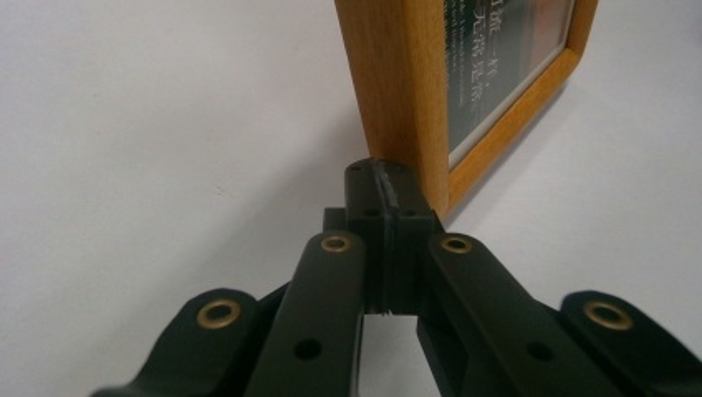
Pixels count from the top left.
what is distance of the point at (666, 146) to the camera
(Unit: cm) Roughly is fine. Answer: 16
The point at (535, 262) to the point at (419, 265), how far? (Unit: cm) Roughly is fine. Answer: 7
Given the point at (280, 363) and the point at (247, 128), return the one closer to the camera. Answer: point at (280, 363)
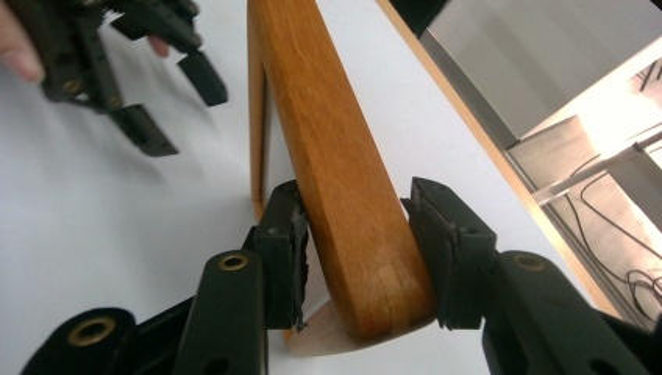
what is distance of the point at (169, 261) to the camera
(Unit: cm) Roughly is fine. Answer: 21
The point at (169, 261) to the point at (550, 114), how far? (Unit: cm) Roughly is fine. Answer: 171
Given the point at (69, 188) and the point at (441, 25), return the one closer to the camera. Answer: point at (69, 188)
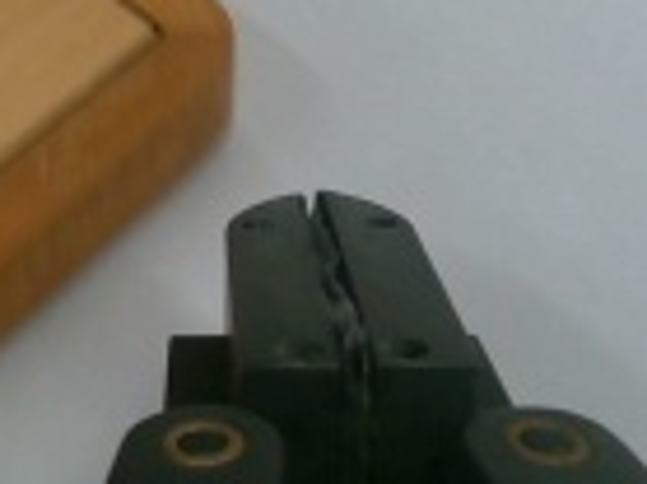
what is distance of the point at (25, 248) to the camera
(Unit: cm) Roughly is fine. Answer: 11
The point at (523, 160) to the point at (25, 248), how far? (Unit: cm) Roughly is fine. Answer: 7
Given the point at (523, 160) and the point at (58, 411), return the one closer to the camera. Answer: point at (58, 411)
